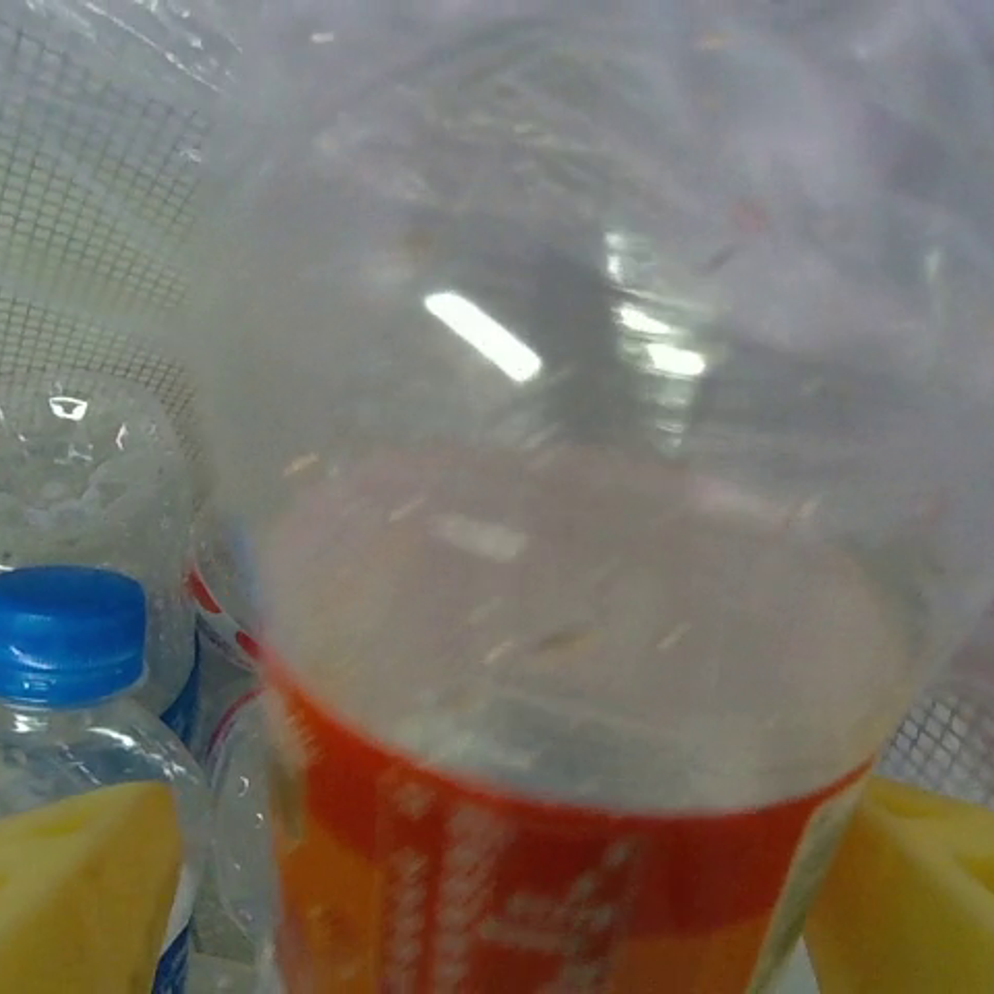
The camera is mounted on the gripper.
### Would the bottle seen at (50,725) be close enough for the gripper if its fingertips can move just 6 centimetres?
No.

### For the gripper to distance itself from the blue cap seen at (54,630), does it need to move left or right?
Right.

